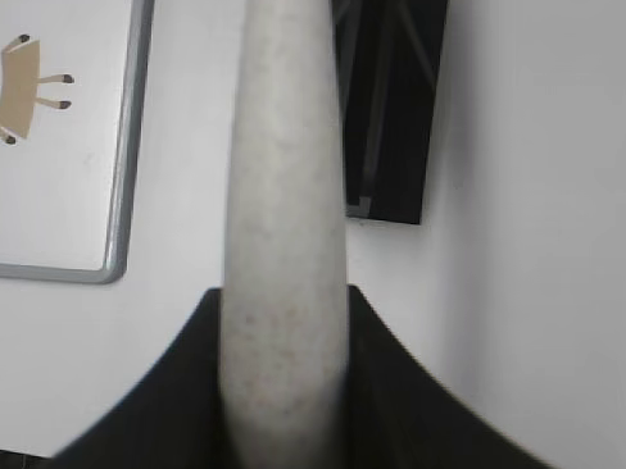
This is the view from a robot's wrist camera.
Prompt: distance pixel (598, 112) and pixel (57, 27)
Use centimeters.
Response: approx. 32.0 cm

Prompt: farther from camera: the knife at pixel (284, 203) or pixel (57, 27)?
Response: pixel (57, 27)

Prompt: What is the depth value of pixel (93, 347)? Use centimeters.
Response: approx. 36.9 cm

